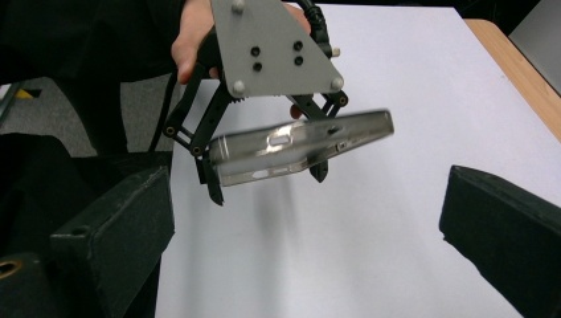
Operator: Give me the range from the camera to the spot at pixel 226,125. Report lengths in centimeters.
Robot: The range from the camera to the spot at pixel 226,125 is 35.3 cm.
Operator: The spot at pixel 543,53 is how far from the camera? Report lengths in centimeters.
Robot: The spot at pixel 543,53 is at a depth of 136.5 cm.
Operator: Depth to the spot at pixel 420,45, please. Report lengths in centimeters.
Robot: Measured from the camera, the spot at pixel 420,45 is 48.7 cm away.
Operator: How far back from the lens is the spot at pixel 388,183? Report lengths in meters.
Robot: Relative to the camera, the spot at pixel 388,183 sits at a depth of 0.326 m.
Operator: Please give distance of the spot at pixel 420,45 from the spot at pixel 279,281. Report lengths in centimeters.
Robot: The spot at pixel 420,45 and the spot at pixel 279,281 sit about 45.0 cm from each other.
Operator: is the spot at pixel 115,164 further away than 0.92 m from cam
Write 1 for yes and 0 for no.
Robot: 0
